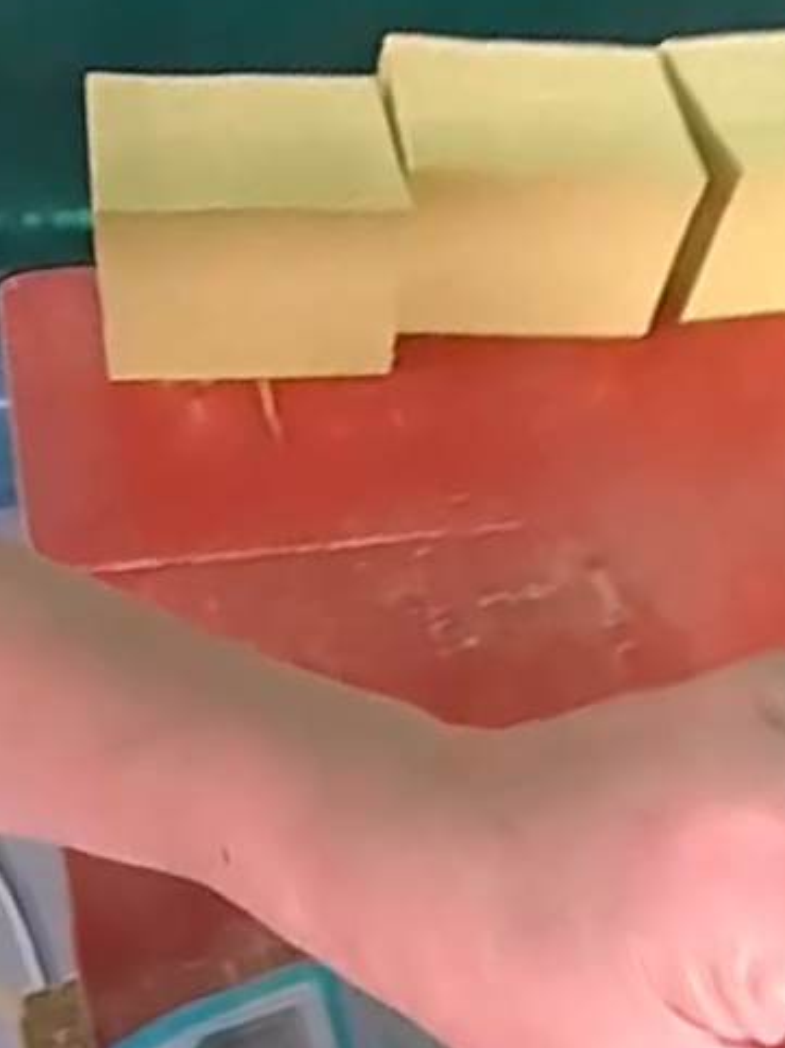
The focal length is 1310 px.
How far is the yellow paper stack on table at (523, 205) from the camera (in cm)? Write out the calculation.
Edge pixels: (407, 178), (706, 178)
Actual size ~ 17.4 cm
Size in pixels = 706 - 407 = 299 px
Distance from the camera = focal length * actual size / size in pixels = 1310 * 17.4 / 299 = 76.2 cm
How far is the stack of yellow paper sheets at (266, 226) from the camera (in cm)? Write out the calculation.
Edge pixels: (91, 205), (409, 205)
Actual size ~ 17.9 cm
Size in pixels = 409 - 91 = 318 px
Distance from the camera = focal length * actual size / size in pixels = 1310 * 17.9 / 318 = 73.7 cm
